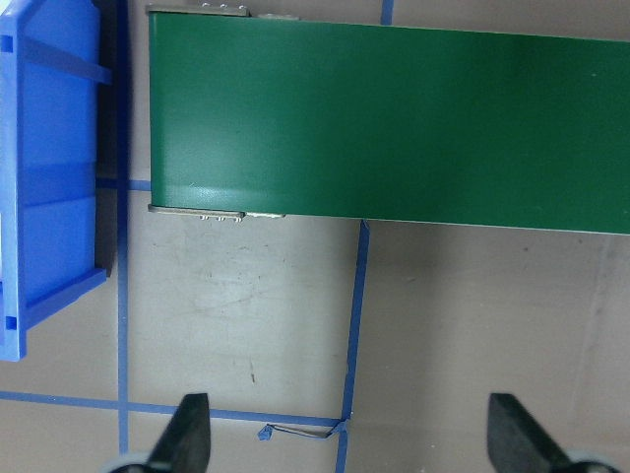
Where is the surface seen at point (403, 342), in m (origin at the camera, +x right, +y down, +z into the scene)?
(0.089, 0.108, 0.473)

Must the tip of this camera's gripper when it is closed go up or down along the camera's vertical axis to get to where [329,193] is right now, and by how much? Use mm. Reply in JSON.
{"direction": "up", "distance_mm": 94}

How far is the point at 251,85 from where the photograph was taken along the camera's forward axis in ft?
1.18

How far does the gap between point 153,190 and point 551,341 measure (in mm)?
415

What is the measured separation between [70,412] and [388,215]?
0.40 m

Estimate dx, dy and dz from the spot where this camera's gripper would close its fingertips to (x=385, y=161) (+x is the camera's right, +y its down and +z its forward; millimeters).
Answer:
(43, -120, 210)

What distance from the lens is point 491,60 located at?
1.166 ft

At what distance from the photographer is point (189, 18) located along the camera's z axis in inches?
13.78

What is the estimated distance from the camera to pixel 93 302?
0.47 metres

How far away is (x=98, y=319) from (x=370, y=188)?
31.3cm

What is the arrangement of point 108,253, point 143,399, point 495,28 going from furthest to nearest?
point 143,399
point 108,253
point 495,28

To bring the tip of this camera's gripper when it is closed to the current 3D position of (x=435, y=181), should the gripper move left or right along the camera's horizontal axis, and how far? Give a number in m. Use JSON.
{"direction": "right", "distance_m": 0.084}

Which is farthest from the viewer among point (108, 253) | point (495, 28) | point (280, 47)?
point (108, 253)

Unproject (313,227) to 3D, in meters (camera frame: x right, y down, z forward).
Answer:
(-0.004, -0.011, 0.451)

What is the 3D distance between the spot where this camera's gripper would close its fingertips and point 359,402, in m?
0.35

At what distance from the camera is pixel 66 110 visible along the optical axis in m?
0.37

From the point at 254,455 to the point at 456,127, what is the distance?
39.7 cm

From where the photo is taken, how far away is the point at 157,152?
0.37 metres

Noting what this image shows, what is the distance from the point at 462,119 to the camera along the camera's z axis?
364mm

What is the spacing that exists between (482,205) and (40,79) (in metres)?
0.35

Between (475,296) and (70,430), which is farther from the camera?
(70,430)

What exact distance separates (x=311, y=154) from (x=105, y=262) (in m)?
0.25

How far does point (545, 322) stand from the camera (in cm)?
46.7

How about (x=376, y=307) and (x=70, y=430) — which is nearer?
(x=376, y=307)

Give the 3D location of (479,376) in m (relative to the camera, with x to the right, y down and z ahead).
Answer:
(0.170, 0.145, 0.479)

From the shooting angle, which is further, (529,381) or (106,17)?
(529,381)

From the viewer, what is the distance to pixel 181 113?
36.5 cm
